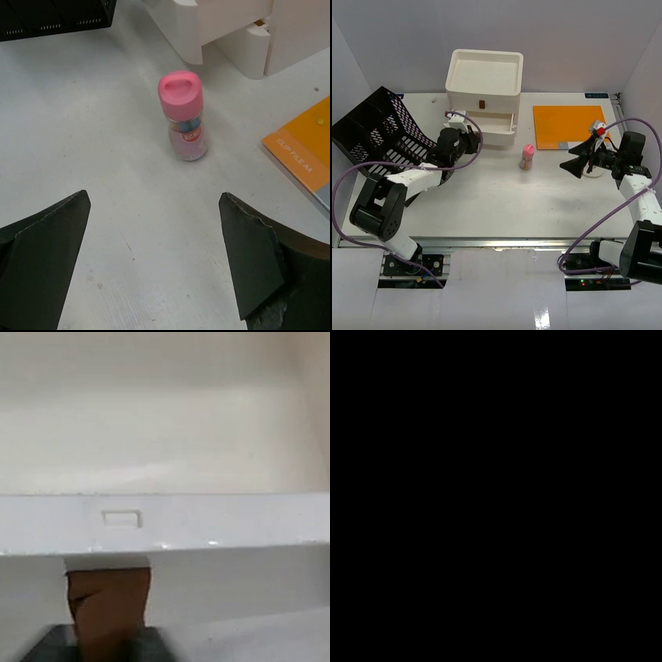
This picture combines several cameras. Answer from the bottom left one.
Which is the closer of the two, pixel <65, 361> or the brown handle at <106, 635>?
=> the brown handle at <106, 635>
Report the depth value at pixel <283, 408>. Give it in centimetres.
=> roughly 25 cm
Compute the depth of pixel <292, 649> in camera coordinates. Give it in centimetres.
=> roughly 31 cm
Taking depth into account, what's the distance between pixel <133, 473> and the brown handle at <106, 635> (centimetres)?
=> roughly 9 cm
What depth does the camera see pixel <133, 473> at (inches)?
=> roughly 9 in
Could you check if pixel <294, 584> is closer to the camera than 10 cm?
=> no
